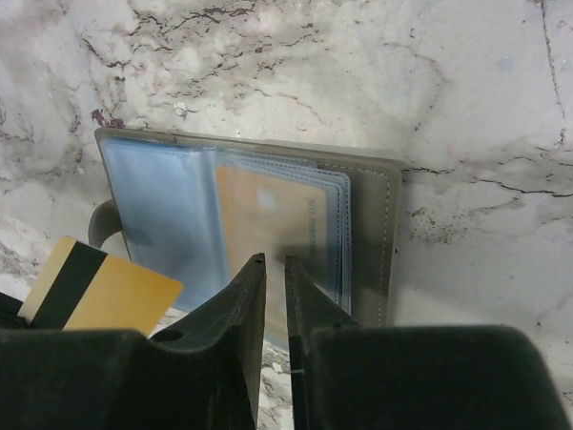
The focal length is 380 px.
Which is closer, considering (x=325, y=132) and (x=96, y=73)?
(x=325, y=132)

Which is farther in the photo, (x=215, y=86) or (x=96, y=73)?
(x=96, y=73)

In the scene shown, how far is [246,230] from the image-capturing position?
0.165 meters

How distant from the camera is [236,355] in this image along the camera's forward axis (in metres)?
0.080

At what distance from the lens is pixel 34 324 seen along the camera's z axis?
0.160m

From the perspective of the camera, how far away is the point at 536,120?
0.102m

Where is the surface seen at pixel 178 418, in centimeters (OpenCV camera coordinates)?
(-1.5, 2.8, 5.2)

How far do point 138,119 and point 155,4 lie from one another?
54 mm

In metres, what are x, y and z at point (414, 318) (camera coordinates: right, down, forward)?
(0.052, 0.042, 0.150)

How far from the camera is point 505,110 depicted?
0.343ft

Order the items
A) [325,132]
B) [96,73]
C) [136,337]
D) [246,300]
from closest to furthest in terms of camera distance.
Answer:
[136,337] < [246,300] < [325,132] < [96,73]

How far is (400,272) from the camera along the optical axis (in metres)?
0.144

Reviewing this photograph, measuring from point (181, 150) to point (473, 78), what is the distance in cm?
11.4

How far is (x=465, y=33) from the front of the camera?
102 mm

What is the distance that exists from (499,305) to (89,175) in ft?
0.732

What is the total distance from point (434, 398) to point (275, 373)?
201 mm

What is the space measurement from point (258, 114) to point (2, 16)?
0.168 m

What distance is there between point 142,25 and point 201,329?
0.137 meters

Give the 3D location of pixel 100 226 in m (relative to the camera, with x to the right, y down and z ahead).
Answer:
(-0.098, 0.006, 0.197)

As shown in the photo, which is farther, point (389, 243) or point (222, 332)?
point (389, 243)

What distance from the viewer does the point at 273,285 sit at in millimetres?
172

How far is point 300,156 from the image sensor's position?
5.55 inches

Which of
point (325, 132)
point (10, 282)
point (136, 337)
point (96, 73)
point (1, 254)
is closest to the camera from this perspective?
point (136, 337)
